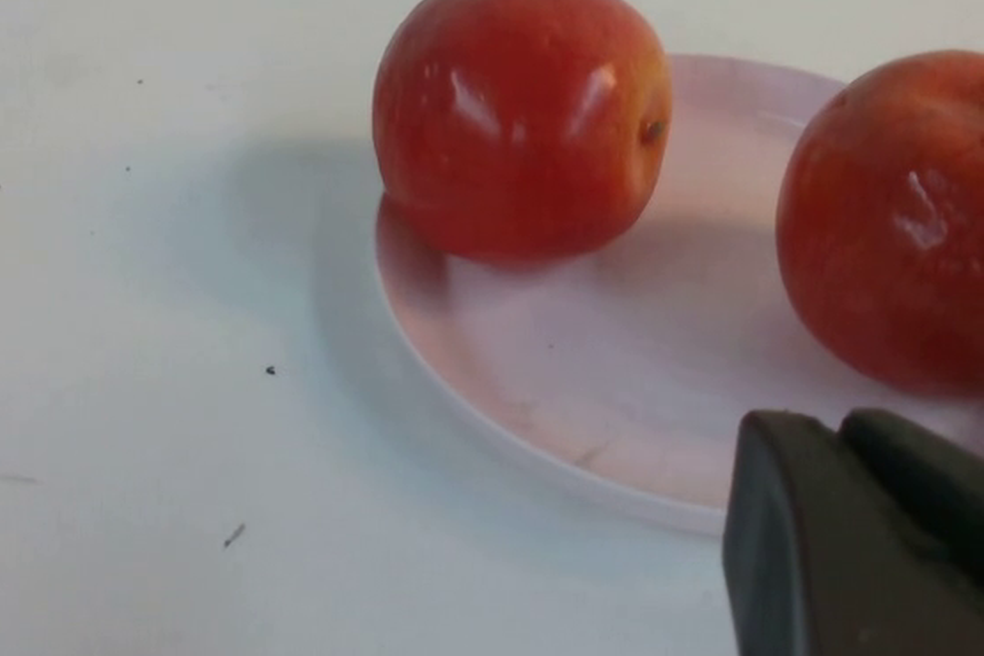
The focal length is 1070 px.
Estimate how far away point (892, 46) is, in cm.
39.4
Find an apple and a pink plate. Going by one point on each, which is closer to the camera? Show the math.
Apple: pixel (880, 222), depth ≈ 23.4 cm
Pink plate: pixel (616, 364), depth ≈ 27.7 cm
Depths: 23.4 < 27.7
Closer to the camera: apple
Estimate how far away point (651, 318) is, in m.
0.289
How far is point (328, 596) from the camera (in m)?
0.231
